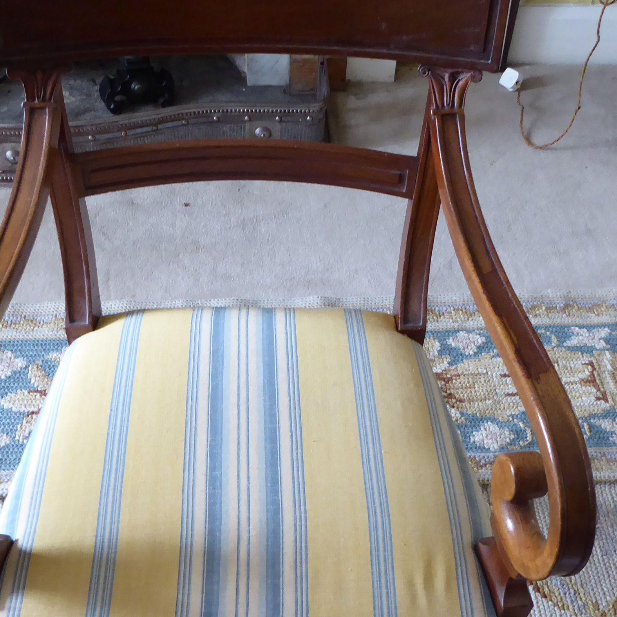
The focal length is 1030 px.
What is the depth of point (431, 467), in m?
0.989
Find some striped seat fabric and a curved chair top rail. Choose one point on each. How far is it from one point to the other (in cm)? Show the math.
Striped seat fabric: at (246, 511), depth ≈ 95.5 cm
Curved chair top rail: at (240, 3), depth ≈ 101.6 cm
Difference across the image ≈ 49.3 cm
Depth difference = 101.6 - 95.5 = 6.1 cm
Total distance = √(difference across the image² + depth difference²) = √(49.3² + 6.1²) = 49.7 cm
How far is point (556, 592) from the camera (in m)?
1.344
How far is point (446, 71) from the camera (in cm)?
102.6
